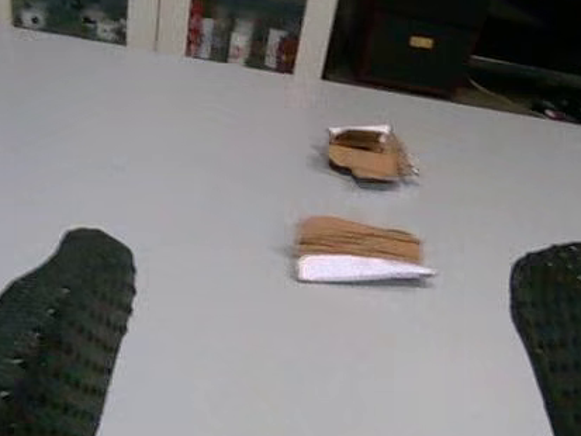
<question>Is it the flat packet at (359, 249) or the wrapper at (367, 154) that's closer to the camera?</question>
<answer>the flat packet</answer>
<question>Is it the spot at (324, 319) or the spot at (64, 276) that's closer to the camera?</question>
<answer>the spot at (64, 276)</answer>
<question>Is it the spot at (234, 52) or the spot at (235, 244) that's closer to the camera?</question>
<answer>the spot at (235, 244)</answer>
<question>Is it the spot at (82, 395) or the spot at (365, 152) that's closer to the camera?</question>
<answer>the spot at (82, 395)</answer>
